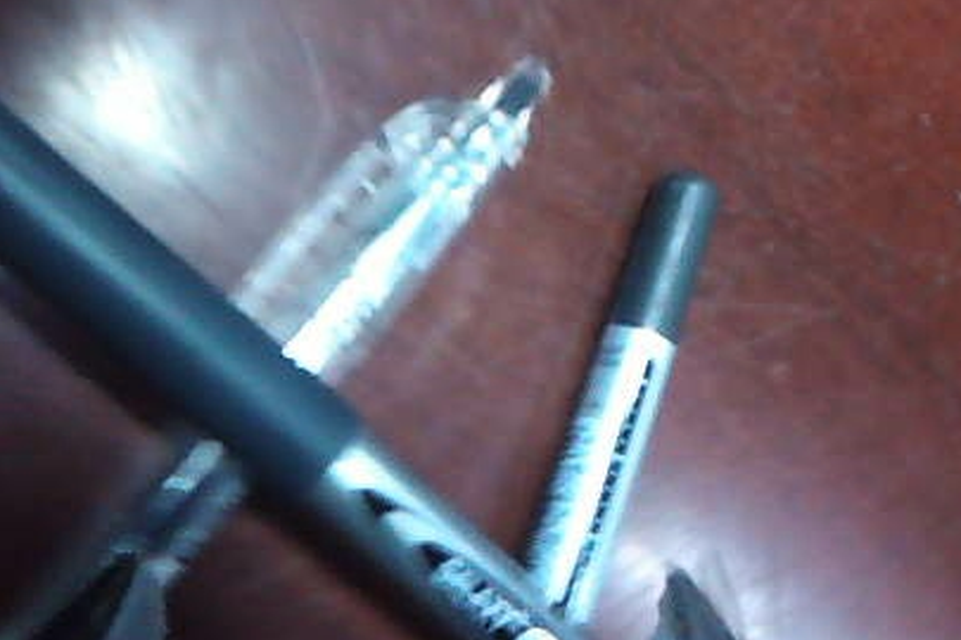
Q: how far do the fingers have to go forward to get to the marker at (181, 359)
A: 1.4 centimetres along the approach axis.
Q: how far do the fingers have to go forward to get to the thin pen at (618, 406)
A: 3.8 centimetres along the approach axis.
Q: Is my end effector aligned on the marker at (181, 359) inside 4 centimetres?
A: Yes.
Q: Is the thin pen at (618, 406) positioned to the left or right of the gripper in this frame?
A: The thin pen at (618, 406)? right.
